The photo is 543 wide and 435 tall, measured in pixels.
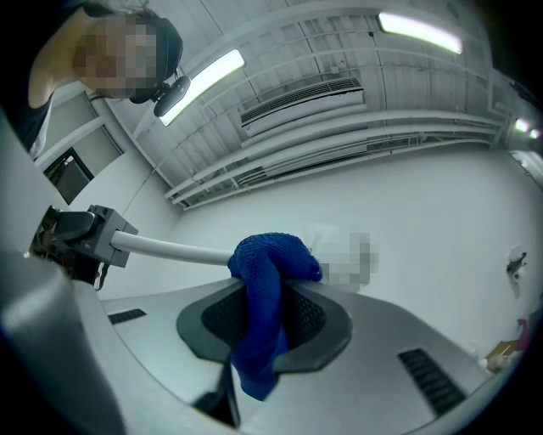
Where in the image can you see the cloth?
(269, 254)

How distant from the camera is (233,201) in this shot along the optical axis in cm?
172.4

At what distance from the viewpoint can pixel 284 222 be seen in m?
1.129

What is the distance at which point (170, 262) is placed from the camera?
1.434 metres

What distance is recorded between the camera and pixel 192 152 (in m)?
1.714

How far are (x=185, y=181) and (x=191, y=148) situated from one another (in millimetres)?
523

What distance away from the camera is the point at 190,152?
1717 millimetres

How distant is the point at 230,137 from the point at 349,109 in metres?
1.431

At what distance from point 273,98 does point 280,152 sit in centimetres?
57.3

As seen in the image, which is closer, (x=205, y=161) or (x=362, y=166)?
(x=362, y=166)

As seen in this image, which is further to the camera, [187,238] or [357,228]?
[187,238]

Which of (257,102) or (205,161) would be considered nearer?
(257,102)

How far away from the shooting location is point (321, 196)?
1146 millimetres

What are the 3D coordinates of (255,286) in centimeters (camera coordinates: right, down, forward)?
(-0.9, 4.7, 7.8)

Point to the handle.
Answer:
[170,248]

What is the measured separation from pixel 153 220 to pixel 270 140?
2.200 meters

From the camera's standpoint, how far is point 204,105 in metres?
1.033

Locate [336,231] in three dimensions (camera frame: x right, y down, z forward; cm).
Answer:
(48.7, 12.1, 87.0)

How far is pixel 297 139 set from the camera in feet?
4.009
